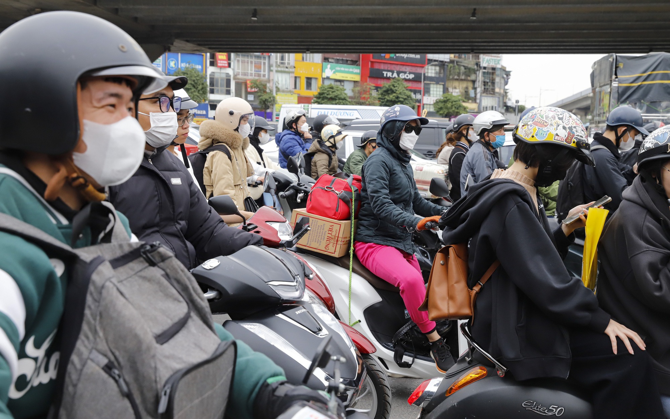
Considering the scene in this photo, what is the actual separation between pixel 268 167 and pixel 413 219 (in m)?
4.46

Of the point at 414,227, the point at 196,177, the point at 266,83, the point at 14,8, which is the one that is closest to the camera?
the point at 414,227

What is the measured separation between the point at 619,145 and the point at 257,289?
497 cm

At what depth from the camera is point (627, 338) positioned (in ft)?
7.26

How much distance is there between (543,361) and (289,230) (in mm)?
1815

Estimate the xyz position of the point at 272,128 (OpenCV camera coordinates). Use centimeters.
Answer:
(-102, -133, 888)

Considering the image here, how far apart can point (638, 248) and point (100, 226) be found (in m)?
2.17

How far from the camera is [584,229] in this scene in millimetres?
4285

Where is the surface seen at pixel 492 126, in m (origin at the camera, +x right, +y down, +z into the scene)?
(1.85, -0.98, 6.36)

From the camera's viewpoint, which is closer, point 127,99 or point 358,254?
point 127,99

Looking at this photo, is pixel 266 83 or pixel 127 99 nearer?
pixel 127 99

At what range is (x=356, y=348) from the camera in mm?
2707

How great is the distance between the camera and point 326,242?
4.04 meters

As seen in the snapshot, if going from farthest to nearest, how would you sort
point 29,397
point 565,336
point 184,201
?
point 184,201
point 565,336
point 29,397

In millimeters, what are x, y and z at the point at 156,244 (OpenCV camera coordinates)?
(-426, 83, 1288)

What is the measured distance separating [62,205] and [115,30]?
0.43 metres

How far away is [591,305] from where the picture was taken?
7.29 ft

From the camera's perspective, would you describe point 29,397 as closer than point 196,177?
Yes

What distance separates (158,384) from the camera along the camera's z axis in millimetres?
1105

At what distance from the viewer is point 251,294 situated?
2242 mm

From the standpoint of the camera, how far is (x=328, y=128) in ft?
30.1

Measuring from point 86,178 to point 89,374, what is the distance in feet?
1.46

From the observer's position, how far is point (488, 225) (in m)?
2.32
